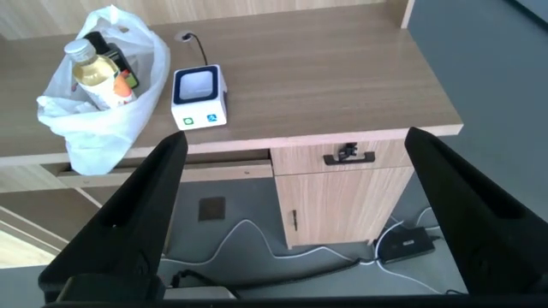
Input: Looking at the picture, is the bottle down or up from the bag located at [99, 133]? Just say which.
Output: Up
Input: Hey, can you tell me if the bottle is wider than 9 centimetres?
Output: No
